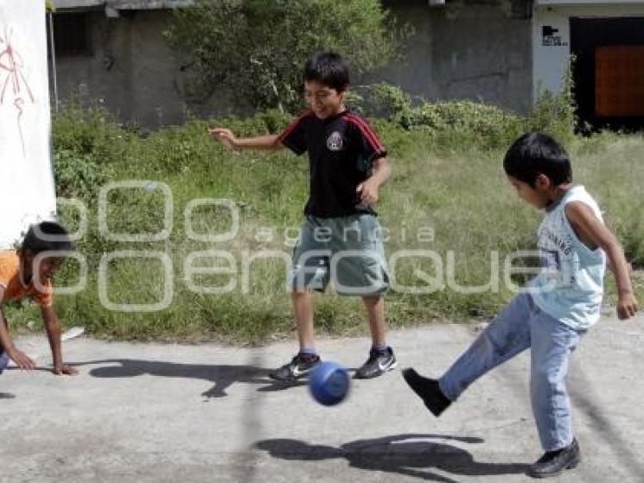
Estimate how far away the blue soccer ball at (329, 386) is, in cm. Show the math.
Endpoints: (329, 361), (329, 406)
Physical span ~ 19.9 cm
Span in the image = 406 - 361 = 45 px
Focal length ~ 960 px
Distance from the camera = focal length * physical span / span in the image = 960 * 19.9 / 45 = 424.5 cm
